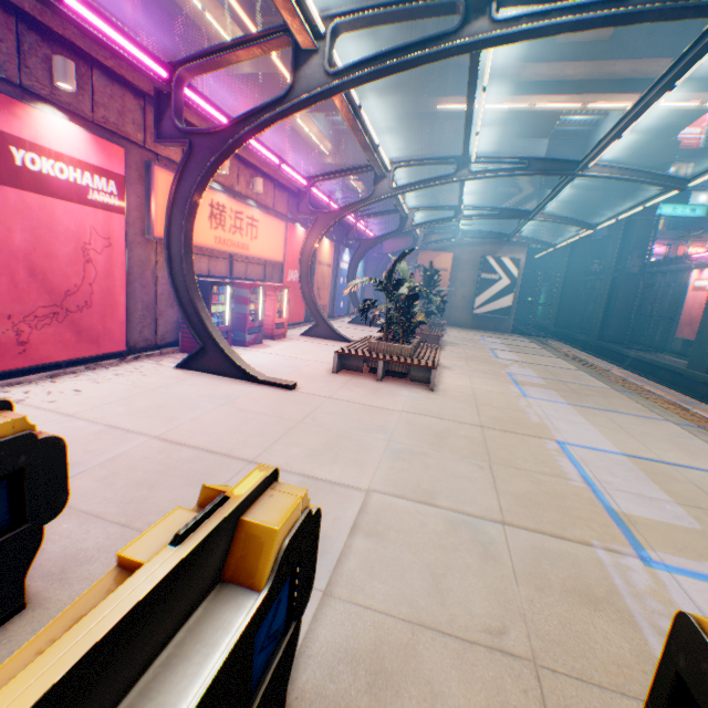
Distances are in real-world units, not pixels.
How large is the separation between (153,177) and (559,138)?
3080 cm

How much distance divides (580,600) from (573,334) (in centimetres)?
3869

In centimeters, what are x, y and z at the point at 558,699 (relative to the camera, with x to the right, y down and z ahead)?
(125, 211, 216)

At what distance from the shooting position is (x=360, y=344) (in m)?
10.6

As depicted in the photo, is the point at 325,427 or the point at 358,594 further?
the point at 325,427

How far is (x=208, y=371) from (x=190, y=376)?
44 cm

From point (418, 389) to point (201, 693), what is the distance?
26.0 feet

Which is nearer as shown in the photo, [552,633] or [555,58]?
[552,633]

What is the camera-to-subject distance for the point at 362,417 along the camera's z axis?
6.45 meters

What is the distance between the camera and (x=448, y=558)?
127 inches

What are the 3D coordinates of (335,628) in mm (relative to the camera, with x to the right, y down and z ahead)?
(-126, 1902, 2449)

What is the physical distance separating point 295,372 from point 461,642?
23.4 feet

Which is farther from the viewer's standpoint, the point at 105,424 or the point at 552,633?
the point at 105,424

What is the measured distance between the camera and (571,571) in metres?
3.24

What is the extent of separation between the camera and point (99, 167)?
6.90 meters

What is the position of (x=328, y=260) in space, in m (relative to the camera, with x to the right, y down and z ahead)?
(-1.47, -5.28, 19.98)

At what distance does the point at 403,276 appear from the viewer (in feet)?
36.7

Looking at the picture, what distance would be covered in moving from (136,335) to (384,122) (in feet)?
79.5

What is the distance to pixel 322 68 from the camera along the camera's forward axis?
6.41 m

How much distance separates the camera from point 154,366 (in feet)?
26.7

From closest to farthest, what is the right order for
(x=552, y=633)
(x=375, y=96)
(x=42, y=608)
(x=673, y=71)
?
(x=42, y=608) < (x=552, y=633) < (x=673, y=71) < (x=375, y=96)

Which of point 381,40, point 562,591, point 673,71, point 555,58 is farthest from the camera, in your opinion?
point 381,40

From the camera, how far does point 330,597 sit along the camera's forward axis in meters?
2.69
